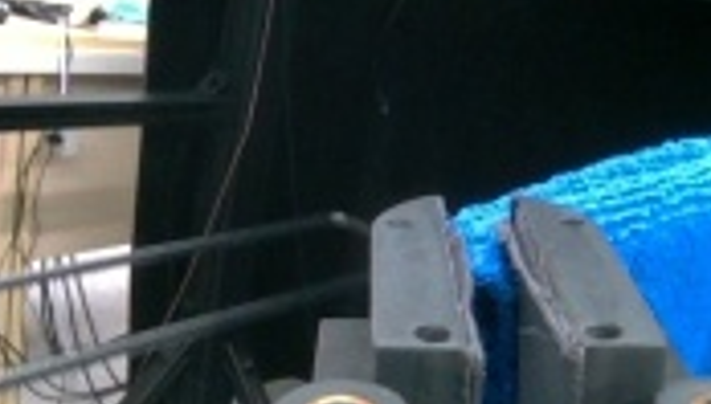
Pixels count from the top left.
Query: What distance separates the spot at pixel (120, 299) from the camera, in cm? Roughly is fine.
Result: I'd say 205cm.
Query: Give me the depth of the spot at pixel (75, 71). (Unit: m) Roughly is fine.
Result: The camera is 1.53m from the spot at pixel (75, 71).
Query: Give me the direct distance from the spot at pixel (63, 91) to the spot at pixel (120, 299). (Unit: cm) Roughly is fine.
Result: It comes to 67cm.
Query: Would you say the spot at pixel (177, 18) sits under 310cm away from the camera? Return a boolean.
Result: True
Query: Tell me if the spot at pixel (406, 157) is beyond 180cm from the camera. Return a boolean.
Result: False
